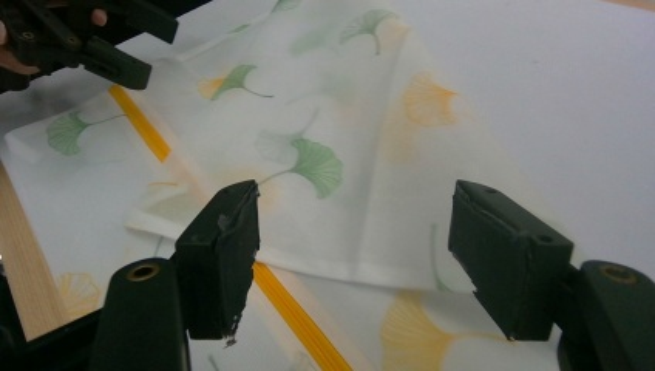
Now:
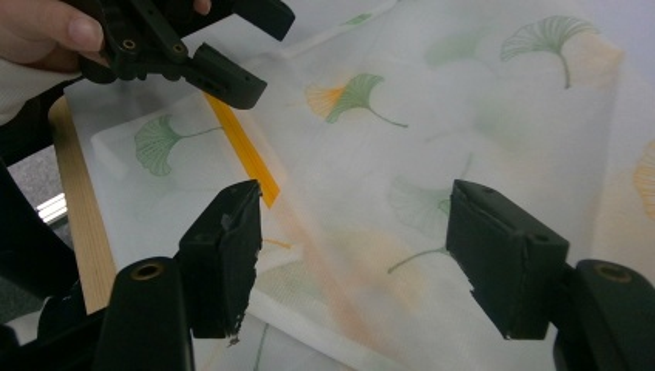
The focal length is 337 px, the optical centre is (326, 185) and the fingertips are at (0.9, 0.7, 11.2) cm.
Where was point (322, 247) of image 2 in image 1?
[202, 182]
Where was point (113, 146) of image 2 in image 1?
[26, 139]
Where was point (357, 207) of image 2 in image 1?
[231, 153]
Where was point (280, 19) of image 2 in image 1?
[167, 26]
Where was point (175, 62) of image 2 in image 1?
[71, 50]
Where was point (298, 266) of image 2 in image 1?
[184, 196]
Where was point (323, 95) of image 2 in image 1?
[210, 84]
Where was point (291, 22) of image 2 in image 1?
[176, 27]
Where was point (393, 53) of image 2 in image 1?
[265, 49]
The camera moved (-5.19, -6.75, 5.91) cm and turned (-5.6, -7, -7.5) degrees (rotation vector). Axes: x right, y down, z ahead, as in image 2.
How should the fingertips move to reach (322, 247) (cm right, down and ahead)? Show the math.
In image 1: (202, 182)
Lens distortion: small
Corrected for the turn = (202, 182) rotated by (5.6, 7, 7.5) degrees = (250, 137)
Shift in y = 137 - 247 = -110 px
Pixels from centre = 137 - 185 = -48 px
Depth = (focal length * move down - pixels from centre * move ahead) / shift = (337 * (-6.75) - (-48) * 5.91) / (-110) = (-2274.75 - (-283.68)) / (-110) = -1991.07 / (-110) = 18.1 cm
Right of the camera = (x - centre x) * depth / focal length = (322 - 326) * 18.1 / 337 = -0.2 cm
Down from the camera = (y - centre y) * depth / focal length = (247 - 185) * 18.1 / 337 = 3.3 cm
From the fingertips = (right, down, depth) - fingertips = (-0.2, 3.3, 18.1) - (0.9, 0.7, 11.2) = (-1.1, 2.6, 6.9) cm
If I closed now, would that point be between the fingertips? no
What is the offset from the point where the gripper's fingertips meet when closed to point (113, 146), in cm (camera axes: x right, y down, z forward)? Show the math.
In image 1: (26, 139)
Lens distortion: small
Corrected for the turn = (26, 139) rotated by (5.6, 7, 7.5) degrees = (97, 77)
Shift in y = 77 - 146 = -69 px
Pixels from centre = 77 - 185 = -108 px
Depth = (focal length * move down - pixels from centre * move ahead) / shift = (337 * (-6.75) - (-108) * 5.91) / (-69) = (-2274.75 - (-638.28)) / (-69) = -1636.47 / (-69) = 23.7 cm
Right of the camera ≈ -15.2 cm
Down from the camera ≈ -2.8 cm
From the fingertips = (right, down, depth) - fingertips = (-15.2, -2.8, 23.7) - (0.9, 0.7, 11.2) = (-16.1, -3.5, 12.5) cm
If I closed now, would that point be between the fingertips? no
